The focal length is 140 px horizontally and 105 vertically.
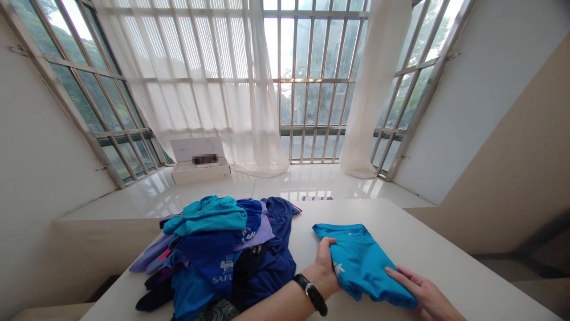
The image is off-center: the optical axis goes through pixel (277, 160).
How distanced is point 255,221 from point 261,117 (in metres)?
0.884

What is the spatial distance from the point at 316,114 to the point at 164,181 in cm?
163.9

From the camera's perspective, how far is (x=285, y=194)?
1.480m

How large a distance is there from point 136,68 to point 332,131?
1.419 metres

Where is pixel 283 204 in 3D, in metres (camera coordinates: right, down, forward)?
(0.026, 0.244, 0.572)

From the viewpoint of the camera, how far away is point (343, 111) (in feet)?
3.532

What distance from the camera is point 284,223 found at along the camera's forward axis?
475 millimetres

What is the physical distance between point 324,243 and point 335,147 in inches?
42.22

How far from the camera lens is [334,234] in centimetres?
40.0

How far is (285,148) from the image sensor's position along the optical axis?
122.3 cm

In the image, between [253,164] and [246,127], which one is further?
[253,164]

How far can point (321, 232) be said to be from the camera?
415mm

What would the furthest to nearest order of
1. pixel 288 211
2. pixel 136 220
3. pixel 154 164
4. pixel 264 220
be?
1. pixel 154 164
2. pixel 136 220
3. pixel 288 211
4. pixel 264 220

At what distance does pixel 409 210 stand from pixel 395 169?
31.5 cm

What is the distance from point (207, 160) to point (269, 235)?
0.919m

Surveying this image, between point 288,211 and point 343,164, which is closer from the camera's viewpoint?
point 288,211

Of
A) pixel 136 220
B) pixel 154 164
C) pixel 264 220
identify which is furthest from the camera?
pixel 154 164

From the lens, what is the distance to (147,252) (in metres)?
0.373

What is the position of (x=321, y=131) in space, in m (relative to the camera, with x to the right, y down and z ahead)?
(0.369, -0.311, 1.145)

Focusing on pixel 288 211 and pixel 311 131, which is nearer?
pixel 288 211

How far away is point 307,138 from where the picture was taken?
117.6 centimetres

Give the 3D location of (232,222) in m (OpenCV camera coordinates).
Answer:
(-0.116, 0.211, 0.353)

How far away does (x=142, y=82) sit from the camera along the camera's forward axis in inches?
34.27
